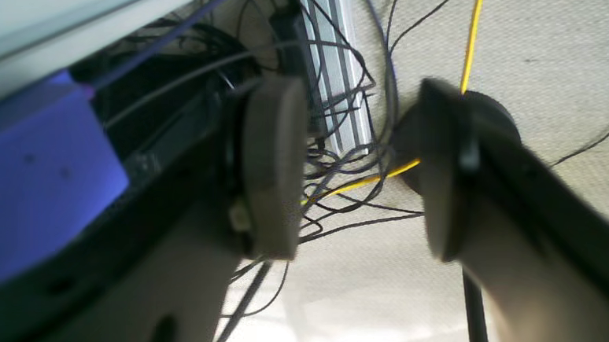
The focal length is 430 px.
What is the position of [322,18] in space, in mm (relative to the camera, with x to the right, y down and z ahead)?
(28, -221, 610)

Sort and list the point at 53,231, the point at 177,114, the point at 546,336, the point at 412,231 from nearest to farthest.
the point at 546,336
the point at 53,231
the point at 177,114
the point at 412,231

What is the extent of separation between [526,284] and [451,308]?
101.3cm

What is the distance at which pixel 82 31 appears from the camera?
0.170 meters

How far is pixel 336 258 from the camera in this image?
37.85 inches

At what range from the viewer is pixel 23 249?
13.3 centimetres

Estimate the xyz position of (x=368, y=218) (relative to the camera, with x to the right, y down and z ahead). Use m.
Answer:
(0.132, 0.095, 0.872)

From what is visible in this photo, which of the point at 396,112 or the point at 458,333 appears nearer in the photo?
the point at 396,112

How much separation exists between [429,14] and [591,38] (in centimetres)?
24.8

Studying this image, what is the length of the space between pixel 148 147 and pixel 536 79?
559 mm

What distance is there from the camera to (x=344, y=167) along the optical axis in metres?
0.775

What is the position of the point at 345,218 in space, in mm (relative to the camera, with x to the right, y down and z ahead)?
(87, 96, 886)

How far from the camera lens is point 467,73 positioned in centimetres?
64.3

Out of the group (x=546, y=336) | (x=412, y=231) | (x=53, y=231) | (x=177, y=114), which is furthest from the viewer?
(x=412, y=231)

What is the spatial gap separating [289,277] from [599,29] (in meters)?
0.791

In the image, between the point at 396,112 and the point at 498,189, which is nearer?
the point at 498,189

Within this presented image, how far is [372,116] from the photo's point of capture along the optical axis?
720 mm

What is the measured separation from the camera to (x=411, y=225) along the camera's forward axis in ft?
2.828

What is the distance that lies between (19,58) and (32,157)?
0.126ft

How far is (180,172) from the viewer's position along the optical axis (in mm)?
89

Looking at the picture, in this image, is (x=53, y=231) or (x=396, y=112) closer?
(x=53, y=231)

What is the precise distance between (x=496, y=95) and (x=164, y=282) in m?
0.683

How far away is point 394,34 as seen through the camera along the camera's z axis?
63.3cm
